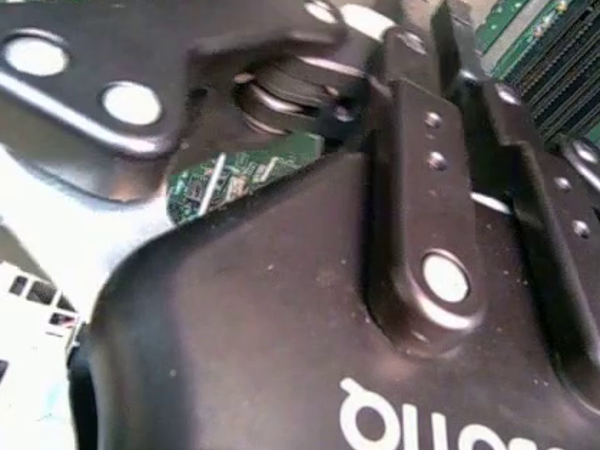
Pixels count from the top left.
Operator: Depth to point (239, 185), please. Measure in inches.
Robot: The depth is 8.9 in.
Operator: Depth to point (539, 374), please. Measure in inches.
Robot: The depth is 2.5 in.
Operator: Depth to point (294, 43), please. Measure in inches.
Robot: The depth is 3.7 in.
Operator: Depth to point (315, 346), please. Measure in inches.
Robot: The depth is 2.2 in.
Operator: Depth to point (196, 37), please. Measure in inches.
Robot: The depth is 3.2 in.
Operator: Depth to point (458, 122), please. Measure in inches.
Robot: The depth is 3.4 in.
